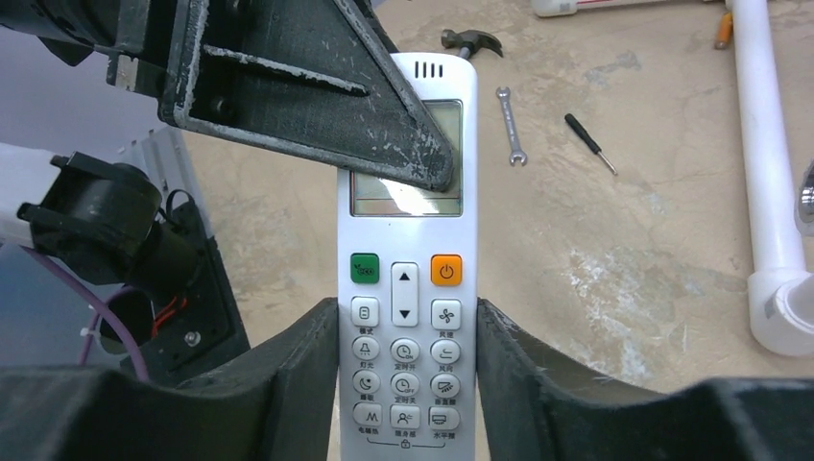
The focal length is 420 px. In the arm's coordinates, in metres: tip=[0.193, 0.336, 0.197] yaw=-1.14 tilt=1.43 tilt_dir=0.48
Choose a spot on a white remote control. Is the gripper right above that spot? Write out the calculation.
White remote control: at (408, 228)
Where the gripper would land: (409, 309)
Offset right in the image ~ 0.009 m
Offset up in the image ~ 0.012 m
Image right, in the arm's axes = (cos(yaw), sin(yaw)) = (cos(-1.14), sin(-1.14)) = (0.418, -0.909)
Image up, in the arm's axes = (-sin(yaw), cos(yaw)) = (0.909, 0.418)
Move = offset right * image right + offset up * image up = 0.009 * (0.418, -0.909) + 0.012 * (0.909, 0.418) = (0.015, -0.003) m
Goal = tip + move = (0.193, 0.336) + (0.015, -0.003) = (0.208, 0.333) m
Length of the move = sqrt(0.015**2 + (-0.003)**2) = 0.015 m
Lined up (within 0.02 m)? 0.015 < 0.02, so yes
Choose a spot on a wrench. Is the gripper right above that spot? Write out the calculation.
Wrench: at (518, 156)
Where the gripper would land: (409, 309)
Offset right in the image ~ 0.052 m
Offset up in the image ~ 0.221 m
Image right, in the arm's axes = (cos(yaw), sin(yaw)) = (cos(-1.14), sin(-1.14)) = (0.418, -0.909)
Image up, in the arm's axes = (-sin(yaw), cos(yaw)) = (0.909, 0.418)
Move = offset right * image right + offset up * image up = 0.052 * (0.418, -0.909) + 0.221 * (0.909, 0.418) = (0.223, 0.045) m
Goal = tip + move = (0.193, 0.336) + (0.223, 0.045) = (0.416, 0.381) m
Length of the move = sqrt(0.223**2 + 0.045**2) = 0.227 m
Lined up (within 0.02 m)? 0.227 >= 0.02, so no
